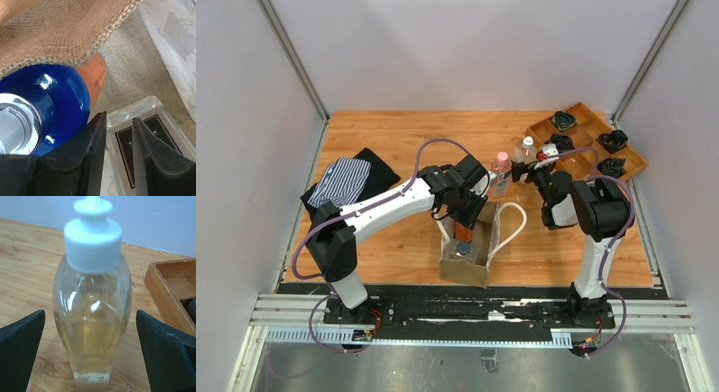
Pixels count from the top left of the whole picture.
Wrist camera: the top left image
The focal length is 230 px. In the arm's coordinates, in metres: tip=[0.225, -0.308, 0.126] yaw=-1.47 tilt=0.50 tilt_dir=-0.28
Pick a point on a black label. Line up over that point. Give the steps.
Black label: at (125, 149)
Going straight down, the gripper lands at: (101, 70)
Gap right in the image ≈ 0.017 m
Gap up in the image ≈ -0.062 m
Image right, in the arm's axes = (cos(yaw), sin(yaw)) = (cos(-1.47), sin(-1.47)) = (0.101, -0.995)
Image up, in the arm's axes = (-sin(yaw), cos(yaw)) = (0.995, 0.101)
Move = gap right × image right + gap up × image up = 0.017 × (0.101, -0.995) + (-0.062) × (0.995, 0.101) = (-0.060, -0.023) m
Target = tip + move = (0.225, -0.308) + (-0.060, -0.023) = (0.165, -0.331) m
Length of the move = √((-0.060)² + (-0.023)²) = 0.064 m
Lined up to begin with (within 0.02 m)? 0.064 ≥ 0.02, so no
